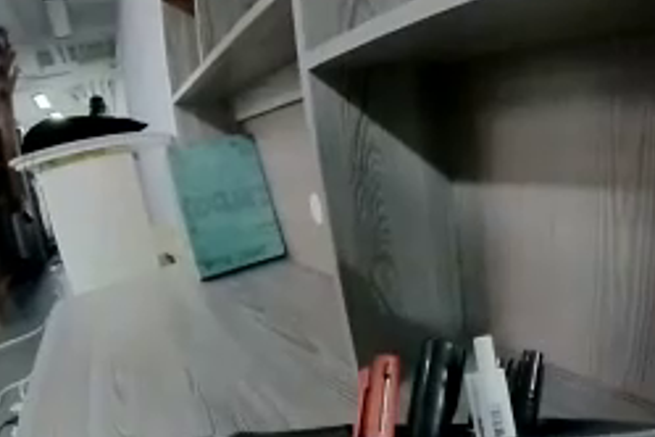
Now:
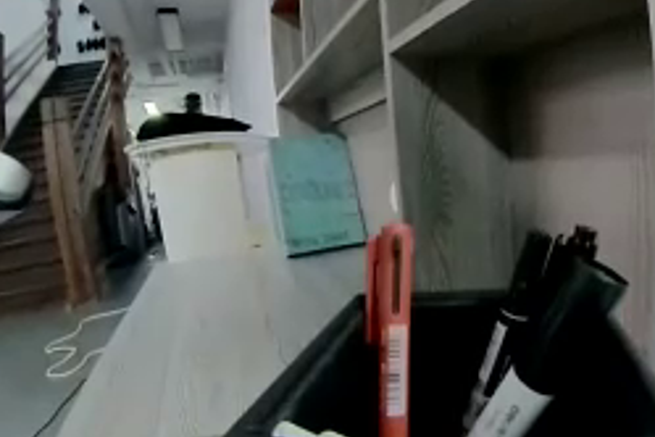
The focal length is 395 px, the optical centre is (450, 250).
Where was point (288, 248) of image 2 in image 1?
[200, 271]
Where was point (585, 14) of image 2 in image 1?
[546, 32]
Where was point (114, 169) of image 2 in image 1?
[5, 175]
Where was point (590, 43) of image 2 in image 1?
[546, 59]
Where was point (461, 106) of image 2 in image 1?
[396, 125]
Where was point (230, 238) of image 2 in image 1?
[135, 251]
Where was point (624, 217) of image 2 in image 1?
[589, 253]
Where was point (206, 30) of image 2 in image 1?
[96, 13]
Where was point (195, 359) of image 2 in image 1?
out of view
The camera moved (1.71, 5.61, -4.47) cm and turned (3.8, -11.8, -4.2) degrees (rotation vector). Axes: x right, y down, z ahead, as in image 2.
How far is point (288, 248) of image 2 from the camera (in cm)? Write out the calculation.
Match in image 1: (200, 271)
Lens distortion: too large to triangulate
Depth by eye ≈ 74.4 cm
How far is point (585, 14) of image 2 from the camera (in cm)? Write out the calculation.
Match in image 1: (546, 32)
Lens distortion: too large to triangulate
Depth by eye ≈ 24.7 cm
